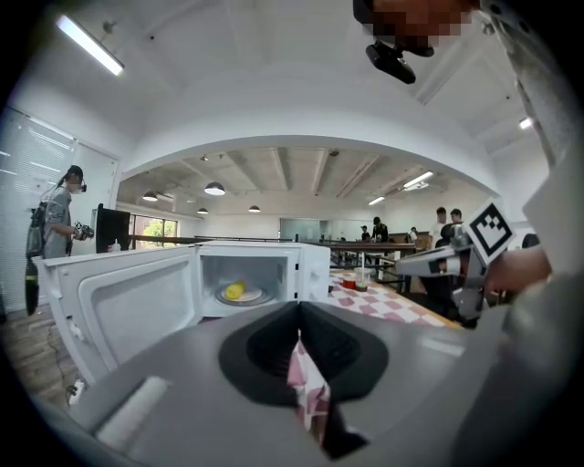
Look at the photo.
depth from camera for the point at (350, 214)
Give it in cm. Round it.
approx. 437cm
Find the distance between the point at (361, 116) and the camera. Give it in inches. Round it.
approx. 48in
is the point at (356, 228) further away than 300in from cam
no
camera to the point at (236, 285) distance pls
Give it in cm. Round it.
approx. 48cm
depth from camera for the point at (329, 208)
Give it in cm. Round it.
approx. 433cm
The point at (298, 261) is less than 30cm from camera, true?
no
